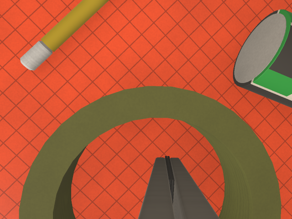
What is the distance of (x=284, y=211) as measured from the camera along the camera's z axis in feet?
0.35

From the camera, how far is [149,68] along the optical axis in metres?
0.10

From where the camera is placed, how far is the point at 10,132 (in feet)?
0.31

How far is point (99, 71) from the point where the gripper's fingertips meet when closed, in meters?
0.06

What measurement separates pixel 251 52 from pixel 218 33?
0.80 inches

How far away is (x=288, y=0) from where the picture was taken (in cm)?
10.4

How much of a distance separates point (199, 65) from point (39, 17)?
0.08 metres

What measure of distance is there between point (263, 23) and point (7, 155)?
128 mm

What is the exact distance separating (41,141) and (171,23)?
0.274ft

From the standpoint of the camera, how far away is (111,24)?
97mm

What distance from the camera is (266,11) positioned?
0.10 meters

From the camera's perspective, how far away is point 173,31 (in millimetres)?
100

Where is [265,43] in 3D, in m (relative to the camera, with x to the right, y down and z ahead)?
(0.047, -0.026, 0.081)

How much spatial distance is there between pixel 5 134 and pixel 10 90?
0.02 meters

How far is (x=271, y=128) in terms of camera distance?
0.348ft

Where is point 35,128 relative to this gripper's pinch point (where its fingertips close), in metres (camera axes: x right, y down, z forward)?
(-0.060, -0.019, 0.004)

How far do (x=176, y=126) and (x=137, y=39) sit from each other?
0.05m

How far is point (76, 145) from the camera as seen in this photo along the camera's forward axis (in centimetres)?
7.4

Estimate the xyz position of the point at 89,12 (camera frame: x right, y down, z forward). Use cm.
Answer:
(-2.5, -4.2, 9.1)

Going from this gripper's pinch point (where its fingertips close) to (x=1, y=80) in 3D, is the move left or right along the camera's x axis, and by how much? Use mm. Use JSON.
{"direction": "left", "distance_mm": 75}

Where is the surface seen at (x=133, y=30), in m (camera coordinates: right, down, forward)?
(-0.006, -0.038, 0.098)
